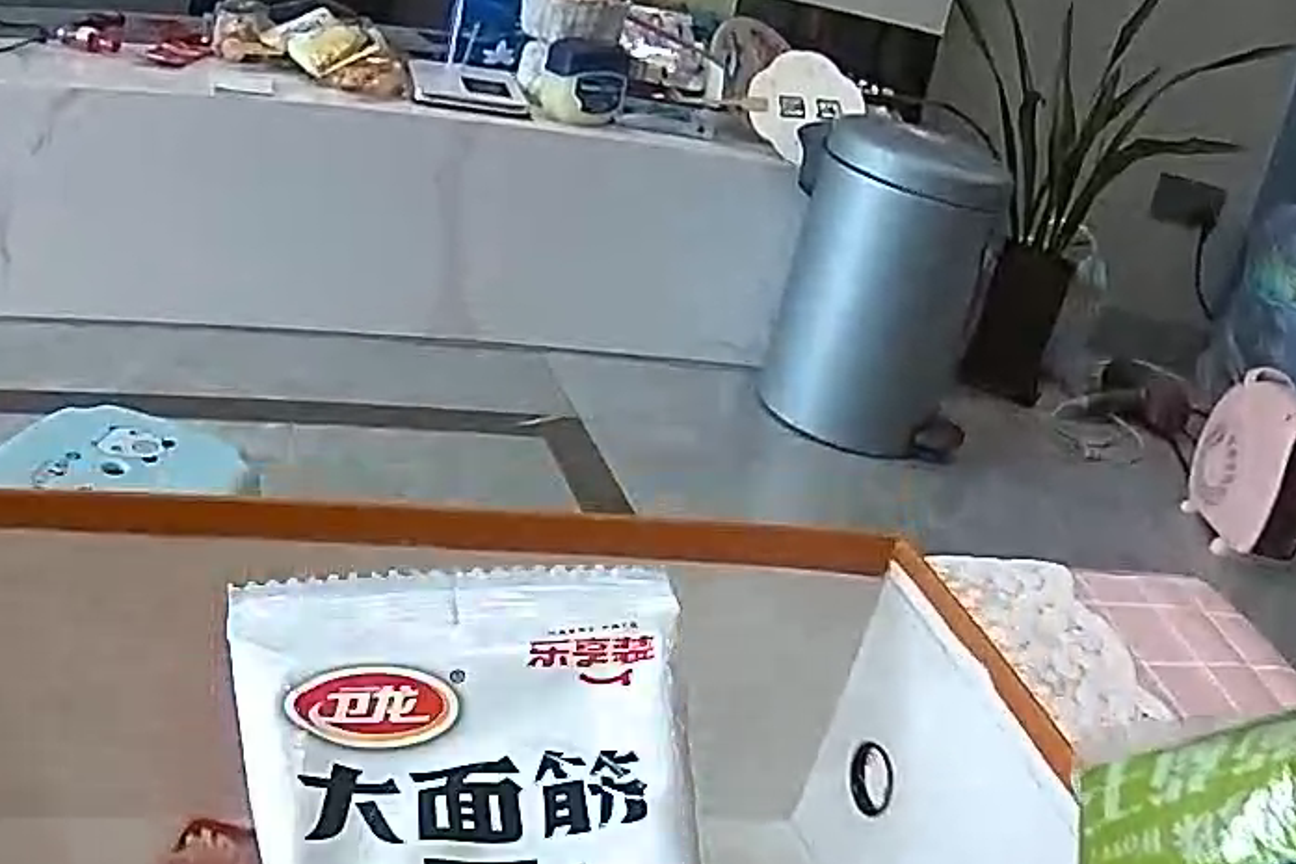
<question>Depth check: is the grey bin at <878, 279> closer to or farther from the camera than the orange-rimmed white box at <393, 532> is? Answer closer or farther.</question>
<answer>farther</answer>
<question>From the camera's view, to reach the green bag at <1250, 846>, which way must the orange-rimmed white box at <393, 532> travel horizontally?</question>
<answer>right</answer>
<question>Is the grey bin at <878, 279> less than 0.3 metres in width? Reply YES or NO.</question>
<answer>YES</answer>
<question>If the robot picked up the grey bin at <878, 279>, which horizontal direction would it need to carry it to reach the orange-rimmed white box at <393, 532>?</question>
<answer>left</answer>
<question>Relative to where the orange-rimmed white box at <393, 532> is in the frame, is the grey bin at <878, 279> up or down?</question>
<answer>up</answer>
